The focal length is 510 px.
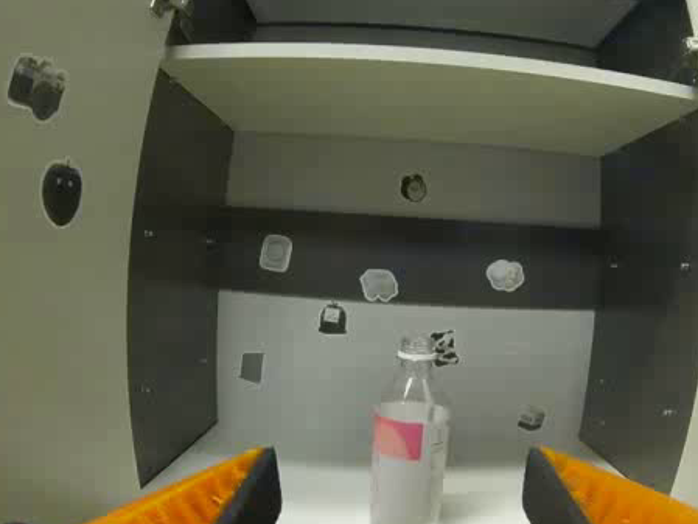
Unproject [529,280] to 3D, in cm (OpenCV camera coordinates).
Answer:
(22.3, 2.8, 58.9)

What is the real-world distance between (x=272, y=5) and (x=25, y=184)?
18.54 inches

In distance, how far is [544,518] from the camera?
0.119 meters

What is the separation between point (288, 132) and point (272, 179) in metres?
0.070

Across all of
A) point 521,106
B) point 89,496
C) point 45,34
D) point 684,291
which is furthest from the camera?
point 521,106

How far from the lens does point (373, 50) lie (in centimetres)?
37.2

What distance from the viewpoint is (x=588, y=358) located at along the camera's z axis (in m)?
0.582

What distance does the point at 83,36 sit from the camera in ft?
0.856

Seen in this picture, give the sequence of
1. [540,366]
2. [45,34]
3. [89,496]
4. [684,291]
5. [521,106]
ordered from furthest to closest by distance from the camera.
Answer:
[540,366] → [521,106] → [684,291] → [89,496] → [45,34]

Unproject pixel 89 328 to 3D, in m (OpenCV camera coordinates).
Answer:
(-0.188, 0.056, 0.322)

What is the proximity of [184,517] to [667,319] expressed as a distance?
0.449m

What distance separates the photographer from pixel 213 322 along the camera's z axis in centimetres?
61.5

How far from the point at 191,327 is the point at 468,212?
0.363 meters

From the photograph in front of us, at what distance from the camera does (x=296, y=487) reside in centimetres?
45.2

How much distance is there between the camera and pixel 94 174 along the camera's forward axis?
0.313 m

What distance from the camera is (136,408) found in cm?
39.4

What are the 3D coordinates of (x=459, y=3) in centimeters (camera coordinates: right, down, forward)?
(12.7, -35.9, 52.3)

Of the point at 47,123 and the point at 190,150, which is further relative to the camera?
the point at 190,150

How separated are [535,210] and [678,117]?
23.5cm

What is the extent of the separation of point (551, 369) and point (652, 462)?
0.728ft

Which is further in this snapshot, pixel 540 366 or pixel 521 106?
pixel 540 366

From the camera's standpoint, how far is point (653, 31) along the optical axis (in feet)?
1.343

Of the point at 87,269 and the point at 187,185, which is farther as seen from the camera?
the point at 187,185
